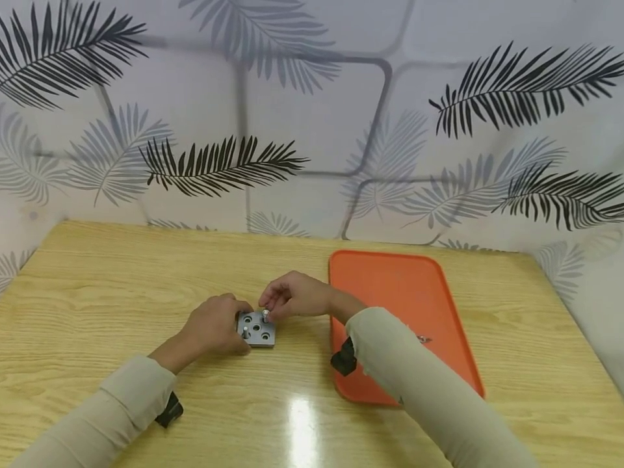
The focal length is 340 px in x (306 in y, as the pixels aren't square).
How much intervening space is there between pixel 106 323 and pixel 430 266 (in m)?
0.586

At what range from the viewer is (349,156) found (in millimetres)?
534

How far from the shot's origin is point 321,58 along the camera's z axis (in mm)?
413

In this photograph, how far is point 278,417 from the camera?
0.458m

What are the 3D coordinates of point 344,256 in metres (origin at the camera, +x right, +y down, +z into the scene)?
(0.064, 0.050, 0.664)

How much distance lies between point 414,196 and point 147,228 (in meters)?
0.530

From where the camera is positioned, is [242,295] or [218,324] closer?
[218,324]

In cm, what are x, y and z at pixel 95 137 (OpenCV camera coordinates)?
(-33.6, -16.6, 50.0)

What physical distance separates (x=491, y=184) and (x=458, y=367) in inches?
12.70

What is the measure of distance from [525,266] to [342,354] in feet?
1.645

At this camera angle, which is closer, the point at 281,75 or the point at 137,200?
the point at 281,75

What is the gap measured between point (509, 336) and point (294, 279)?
1.299ft

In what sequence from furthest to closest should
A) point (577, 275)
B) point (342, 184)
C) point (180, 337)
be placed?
point (577, 275) > point (342, 184) > point (180, 337)

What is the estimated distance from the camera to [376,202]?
0.621m

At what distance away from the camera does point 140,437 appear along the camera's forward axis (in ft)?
1.359

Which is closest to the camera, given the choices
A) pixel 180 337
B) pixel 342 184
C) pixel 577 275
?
pixel 180 337

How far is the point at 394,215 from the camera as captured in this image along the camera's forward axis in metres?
0.650

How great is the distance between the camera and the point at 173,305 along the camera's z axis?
1.840 feet

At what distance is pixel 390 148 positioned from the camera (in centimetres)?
52.3

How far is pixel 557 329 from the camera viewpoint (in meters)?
0.617

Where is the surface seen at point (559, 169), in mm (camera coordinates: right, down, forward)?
(386, -112, 552)

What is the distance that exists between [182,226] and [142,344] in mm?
271

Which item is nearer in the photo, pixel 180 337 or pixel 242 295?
pixel 180 337
